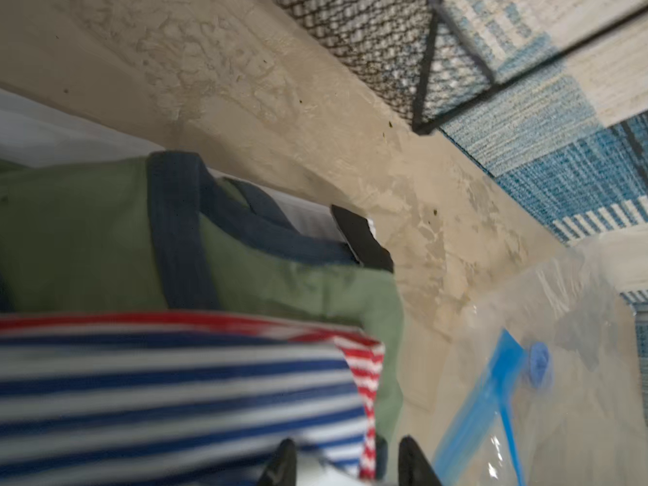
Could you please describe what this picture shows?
A close, tilted view shows a green fabric item with dark blue trim and a blue-and-white striped fabric item with red edging on a mottled beige surface, near a clear plastic bag, a black wire mesh object and a patterned blue and white textile.
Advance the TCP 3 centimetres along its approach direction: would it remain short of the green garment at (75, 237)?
Yes
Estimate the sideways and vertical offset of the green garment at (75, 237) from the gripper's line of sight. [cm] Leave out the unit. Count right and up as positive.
-9.5, +4.5
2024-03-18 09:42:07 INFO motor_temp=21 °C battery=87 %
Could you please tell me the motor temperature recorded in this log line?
21 °C
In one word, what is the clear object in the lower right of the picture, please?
Bag
